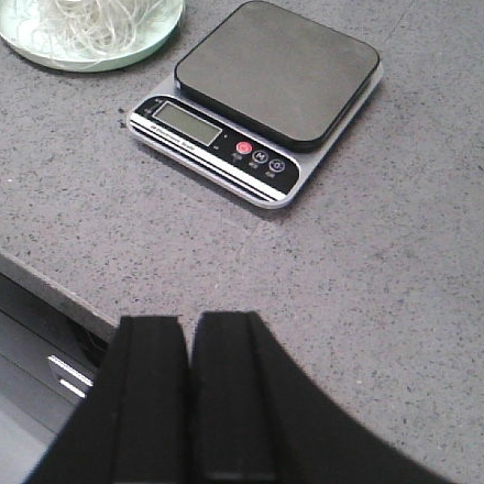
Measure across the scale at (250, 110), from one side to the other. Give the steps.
True size ≈ 14.1 cm
Edges: (194, 48), (329, 147)
Size in pixels = √((329 − 194)² + (147 − 48)²) = 167 px
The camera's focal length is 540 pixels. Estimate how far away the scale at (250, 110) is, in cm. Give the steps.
Depth = focal length × true size ÷ size in pixels = 540 × 14.1 ÷ 167 = 45.6 cm
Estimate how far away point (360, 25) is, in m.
0.554
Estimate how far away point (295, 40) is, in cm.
47.4
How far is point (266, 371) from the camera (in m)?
0.100
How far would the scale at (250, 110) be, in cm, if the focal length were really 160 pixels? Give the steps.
Depth = focal length × true size ÷ size in pixels = 160 × 14.1 ÷ 167 = 13.5 cm
